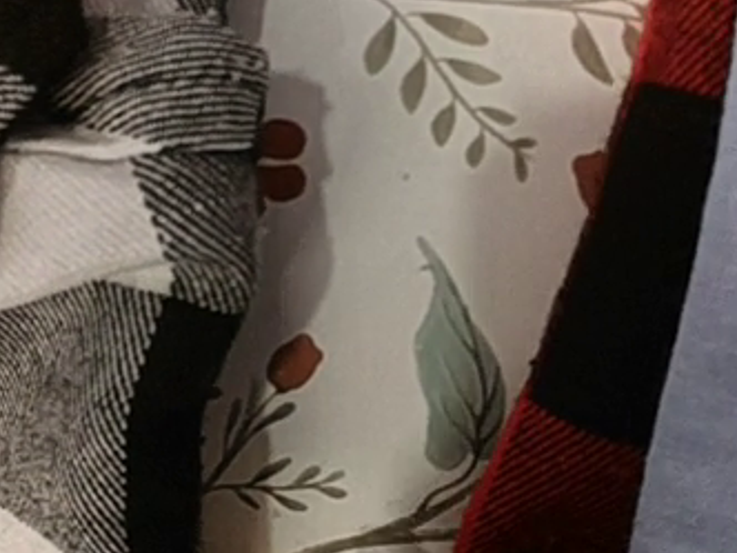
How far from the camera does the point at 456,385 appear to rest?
103 mm

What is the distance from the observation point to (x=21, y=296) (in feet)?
0.248

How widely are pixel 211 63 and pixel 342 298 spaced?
0.131 feet

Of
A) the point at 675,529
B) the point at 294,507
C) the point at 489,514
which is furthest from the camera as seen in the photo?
the point at 294,507

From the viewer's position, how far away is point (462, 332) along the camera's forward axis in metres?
0.102

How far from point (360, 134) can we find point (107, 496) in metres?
0.056

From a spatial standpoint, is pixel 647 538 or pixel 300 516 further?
pixel 300 516

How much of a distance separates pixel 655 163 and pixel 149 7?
62 mm

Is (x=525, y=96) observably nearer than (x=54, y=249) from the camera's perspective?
No

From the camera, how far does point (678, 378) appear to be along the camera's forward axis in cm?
6.4

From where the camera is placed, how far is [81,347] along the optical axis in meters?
0.081

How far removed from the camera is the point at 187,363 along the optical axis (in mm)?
83

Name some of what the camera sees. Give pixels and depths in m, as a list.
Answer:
- red-and-black shirt [631,252]: 0.074 m

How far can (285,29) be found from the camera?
101 millimetres

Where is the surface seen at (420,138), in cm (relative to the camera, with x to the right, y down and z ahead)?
(0.7, -1.8, 9.9)

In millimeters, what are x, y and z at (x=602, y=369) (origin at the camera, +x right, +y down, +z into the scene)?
(24, 10, 75)

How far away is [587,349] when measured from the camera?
0.252ft

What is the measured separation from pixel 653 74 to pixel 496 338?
0.042 metres
